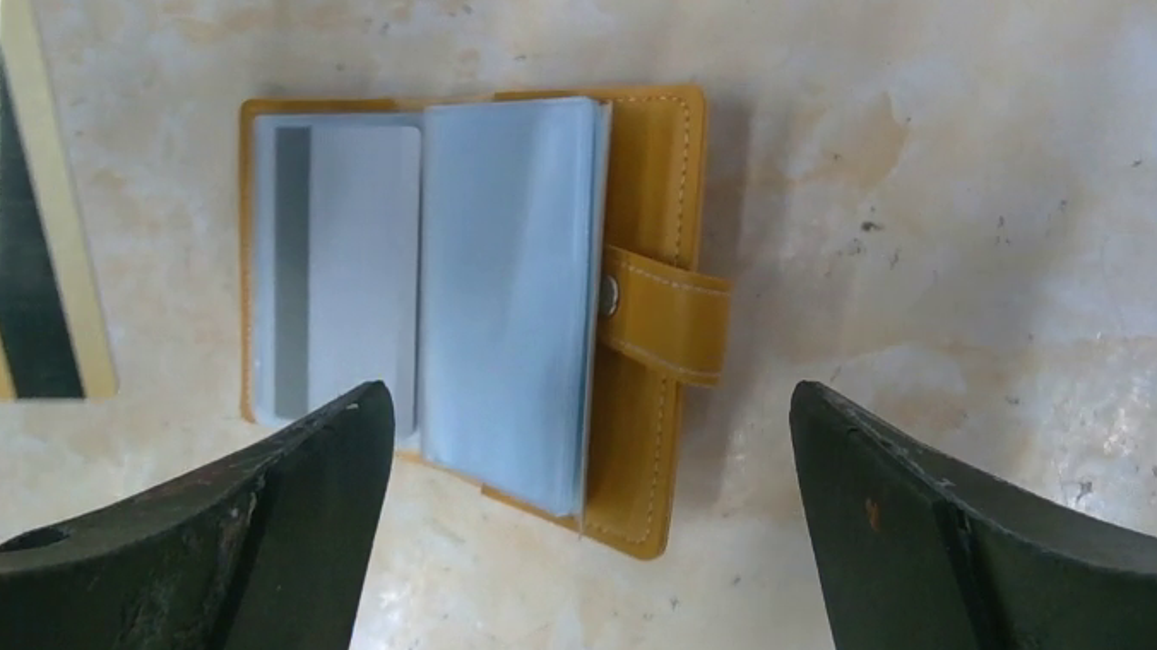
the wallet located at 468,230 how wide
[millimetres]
Around 97 millimetres.
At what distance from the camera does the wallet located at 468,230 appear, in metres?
Around 0.182 metres.
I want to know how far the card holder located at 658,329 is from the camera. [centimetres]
Around 14.9 centimetres.
